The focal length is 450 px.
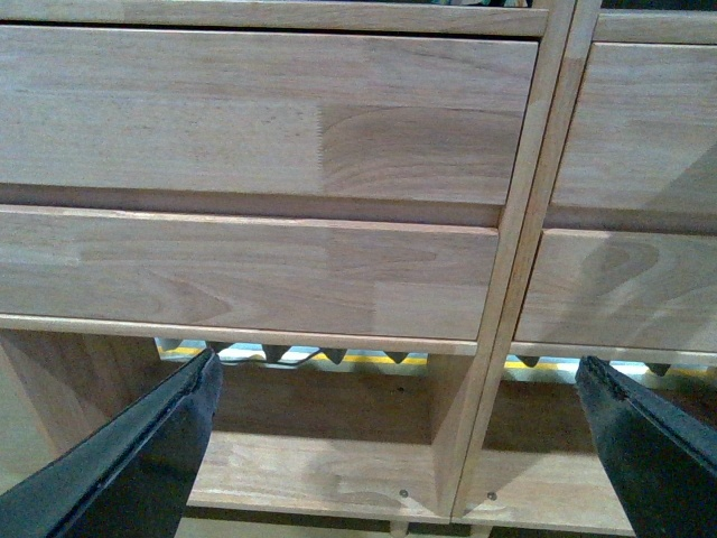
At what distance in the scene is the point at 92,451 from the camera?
0.222 ft

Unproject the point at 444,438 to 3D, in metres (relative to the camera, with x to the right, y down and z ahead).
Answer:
(0.128, 0.244, 0.665)

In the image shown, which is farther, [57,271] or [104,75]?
[57,271]

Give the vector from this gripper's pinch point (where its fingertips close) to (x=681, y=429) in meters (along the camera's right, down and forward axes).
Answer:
(0.045, 0.004, -0.028)

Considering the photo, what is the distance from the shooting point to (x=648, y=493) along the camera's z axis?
0.079 metres

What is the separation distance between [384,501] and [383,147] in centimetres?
55.8

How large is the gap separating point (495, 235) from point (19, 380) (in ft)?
1.944

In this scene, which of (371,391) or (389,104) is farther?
(371,391)

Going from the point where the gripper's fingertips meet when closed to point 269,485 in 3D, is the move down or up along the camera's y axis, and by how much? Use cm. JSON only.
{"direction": "down", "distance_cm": 31.2}

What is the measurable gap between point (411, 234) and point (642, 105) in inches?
8.07

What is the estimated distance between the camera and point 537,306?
1.477 feet

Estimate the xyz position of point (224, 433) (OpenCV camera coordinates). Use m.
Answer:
(-0.236, 0.279, 0.787)

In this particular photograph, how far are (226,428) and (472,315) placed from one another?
53.9 cm

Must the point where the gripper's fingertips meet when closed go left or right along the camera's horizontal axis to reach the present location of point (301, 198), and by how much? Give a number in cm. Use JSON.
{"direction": "left", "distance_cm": 5.9}

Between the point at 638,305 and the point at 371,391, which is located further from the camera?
the point at 371,391

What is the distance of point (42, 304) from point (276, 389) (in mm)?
478

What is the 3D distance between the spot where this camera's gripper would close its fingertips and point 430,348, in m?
0.391

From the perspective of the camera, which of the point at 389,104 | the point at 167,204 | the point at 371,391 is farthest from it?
the point at 371,391

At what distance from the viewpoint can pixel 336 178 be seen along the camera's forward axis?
38.3cm

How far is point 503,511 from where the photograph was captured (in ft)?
2.210

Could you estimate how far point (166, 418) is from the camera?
0.076m

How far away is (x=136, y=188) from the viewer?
403 mm

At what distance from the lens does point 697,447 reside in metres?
0.070

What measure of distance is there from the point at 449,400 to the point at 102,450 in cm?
61.2

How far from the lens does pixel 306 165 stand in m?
0.377

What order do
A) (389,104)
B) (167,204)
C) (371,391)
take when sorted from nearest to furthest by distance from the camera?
(389,104), (167,204), (371,391)

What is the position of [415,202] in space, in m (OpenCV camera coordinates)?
(0.050, -0.064, 0.395)
